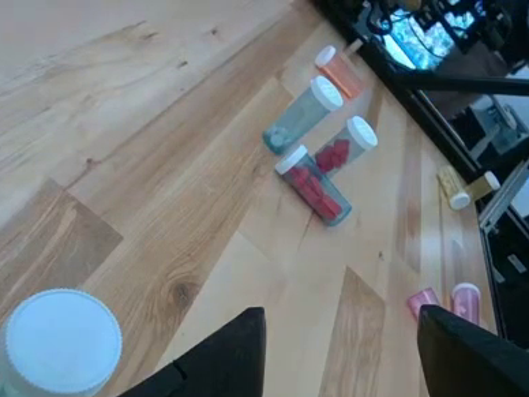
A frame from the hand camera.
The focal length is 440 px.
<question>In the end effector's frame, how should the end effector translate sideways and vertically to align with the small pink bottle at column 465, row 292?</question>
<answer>Right: 15.0 centimeters; down: 13.2 centimeters.</answer>
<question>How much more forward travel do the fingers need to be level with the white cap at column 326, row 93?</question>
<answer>22.8 centimeters.</answer>
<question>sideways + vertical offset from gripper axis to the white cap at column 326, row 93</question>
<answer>Right: 0.6 centimeters; up: 5.3 centimeters.</answer>
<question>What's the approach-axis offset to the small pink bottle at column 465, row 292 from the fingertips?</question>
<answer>29.8 centimeters.</answer>
